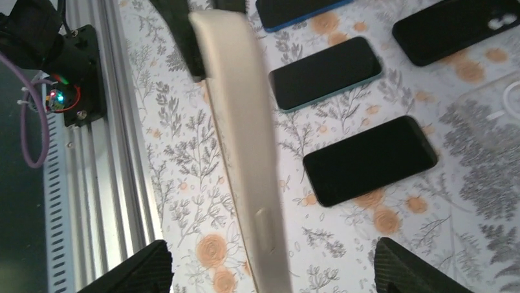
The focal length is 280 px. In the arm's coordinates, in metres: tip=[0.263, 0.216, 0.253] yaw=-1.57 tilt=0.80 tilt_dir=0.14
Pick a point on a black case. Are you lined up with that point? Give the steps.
Black case: at (460, 26)
Spot straight below the gripper: (275, 257)
Error right in the picture: about 0.216 m
Error up in the picture: about 0.290 m
Picture right, in the arm's axes = (cos(yaw), sin(yaw)) = (cos(-1.57), sin(-1.57)) = (0.001, -1.000)
Picture up, in the arm's axes = (-sin(yaw), cos(yaw)) = (1.000, 0.001)
Move = error right * picture right + error up * picture up = 0.216 * (0.001, -1.000) + 0.290 * (1.000, 0.001) = (0.290, -0.216) m
New position = tip + move = (0.263, 0.216) + (0.290, -0.216) = (0.553, 0.000) m
Distance to move = sqrt(0.290^2 + (-0.216)^2) = 0.362 m
Lined up (within 0.02 m)? 0.362 >= 0.02, so no
